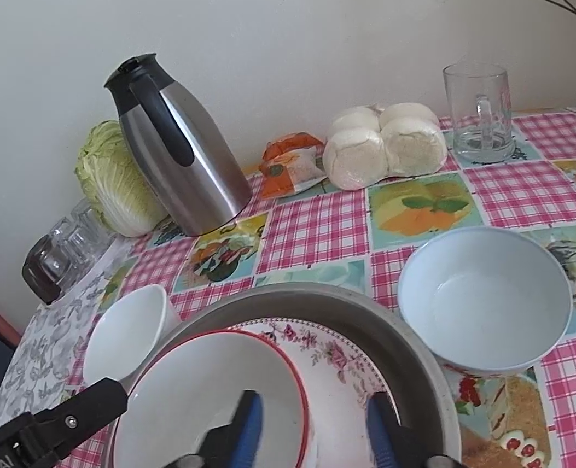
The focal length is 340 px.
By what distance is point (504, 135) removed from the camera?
0.34m

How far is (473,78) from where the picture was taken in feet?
1.01

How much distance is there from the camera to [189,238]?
0.50 meters

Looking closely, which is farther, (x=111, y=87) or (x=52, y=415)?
(x=111, y=87)

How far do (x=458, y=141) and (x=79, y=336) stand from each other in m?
0.61

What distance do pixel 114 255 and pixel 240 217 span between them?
29.7cm

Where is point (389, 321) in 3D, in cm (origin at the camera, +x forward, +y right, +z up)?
(18.1, 5.8, -4.9)

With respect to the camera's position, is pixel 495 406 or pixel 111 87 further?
pixel 111 87

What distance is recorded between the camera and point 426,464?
63mm

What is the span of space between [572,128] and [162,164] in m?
0.59

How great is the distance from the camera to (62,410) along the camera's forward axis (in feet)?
0.33

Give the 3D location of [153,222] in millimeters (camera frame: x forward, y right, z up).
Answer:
(564, -235, 28)

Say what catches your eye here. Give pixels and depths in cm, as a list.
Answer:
- round pale bowl [484,303]: 19.9 cm

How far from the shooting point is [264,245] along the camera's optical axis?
39.5 centimetres

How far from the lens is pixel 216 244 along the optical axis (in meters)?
0.45

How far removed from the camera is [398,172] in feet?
1.26

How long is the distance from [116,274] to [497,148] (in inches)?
23.33

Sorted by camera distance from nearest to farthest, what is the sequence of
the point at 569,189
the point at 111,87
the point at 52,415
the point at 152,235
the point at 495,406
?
the point at 52,415 → the point at 495,406 → the point at 569,189 → the point at 111,87 → the point at 152,235
